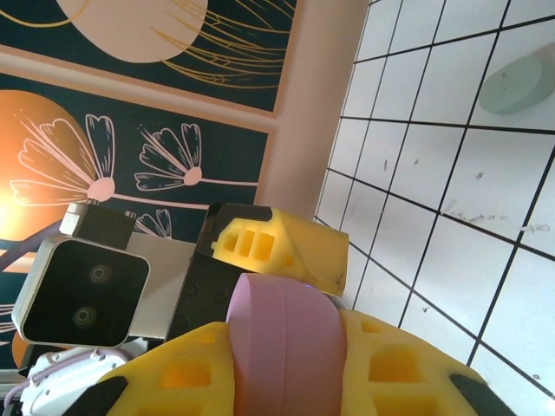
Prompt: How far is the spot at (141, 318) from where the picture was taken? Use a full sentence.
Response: From the viewpoint of this photo, the spot at (141, 318) is 0.163 m away.

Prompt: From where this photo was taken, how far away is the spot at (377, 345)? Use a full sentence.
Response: From the viewpoint of this photo, the spot at (377, 345) is 0.074 m away.

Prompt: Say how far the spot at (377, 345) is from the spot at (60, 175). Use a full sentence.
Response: The distance separating the spot at (377, 345) and the spot at (60, 175) is roughly 0.690 m.

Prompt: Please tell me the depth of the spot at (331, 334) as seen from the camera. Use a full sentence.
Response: The spot at (331, 334) lies at roughly 0.080 m from the camera.

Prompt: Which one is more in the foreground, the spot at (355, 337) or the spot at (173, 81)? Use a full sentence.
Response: For the spot at (355, 337) versus the spot at (173, 81), closer to the camera is the spot at (355, 337).

